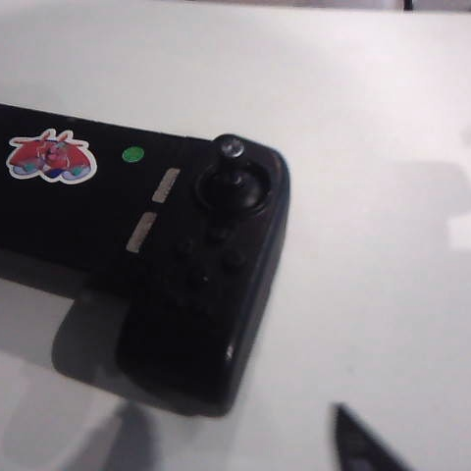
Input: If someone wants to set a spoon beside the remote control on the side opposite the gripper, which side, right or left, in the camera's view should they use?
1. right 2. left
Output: 2.
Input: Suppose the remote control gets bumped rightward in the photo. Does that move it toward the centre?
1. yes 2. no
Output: 1.
